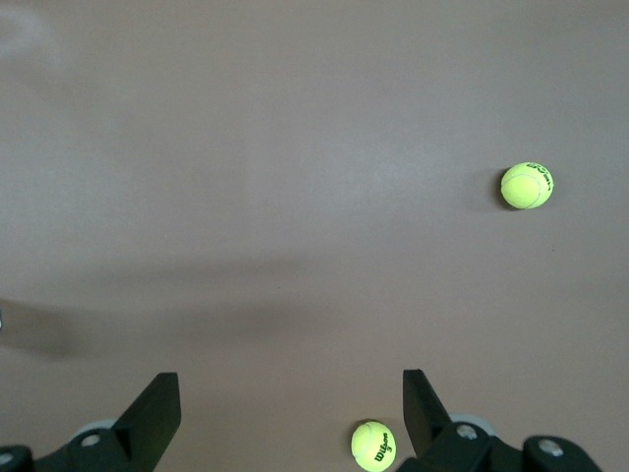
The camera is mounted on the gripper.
Estimate depth: the surface at (38, 130).
About 58.4 cm.
How far away does the surface at (416, 406) sit from the point where this was shot?
About 13.0 cm.
i need the depth for the surface at (423, 83)
About 56.8 cm.
Who's farther from the camera here, the surface at (540, 174) or the surface at (606, 377)?
The surface at (606, 377).
